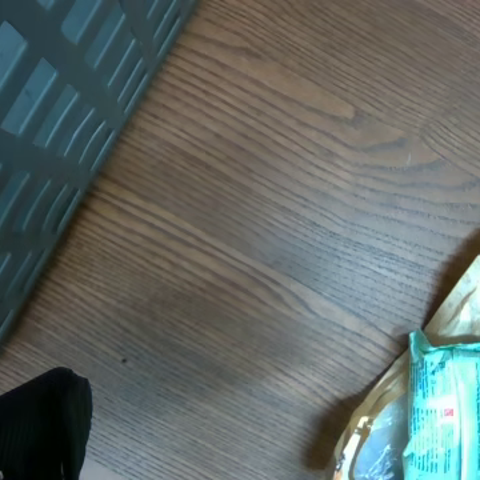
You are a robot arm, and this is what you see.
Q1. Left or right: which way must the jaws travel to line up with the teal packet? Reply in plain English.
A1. To reach the teal packet, the hand has to go right.

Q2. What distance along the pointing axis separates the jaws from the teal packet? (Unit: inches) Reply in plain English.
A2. In the gripper's forward direction, the gap from the tips to the teal packet measures 4.7 in.

